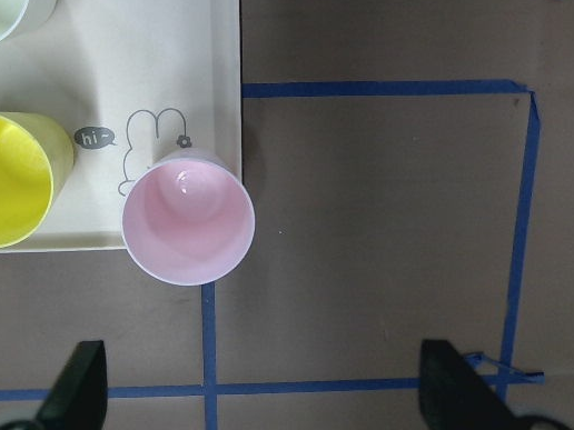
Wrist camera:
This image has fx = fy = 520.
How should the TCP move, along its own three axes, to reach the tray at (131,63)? left: 8.0 cm; up: 10.5 cm; forward: 20.7 cm
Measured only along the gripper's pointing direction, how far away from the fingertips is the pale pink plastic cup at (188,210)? 22.3 cm
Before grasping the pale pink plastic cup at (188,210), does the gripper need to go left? yes
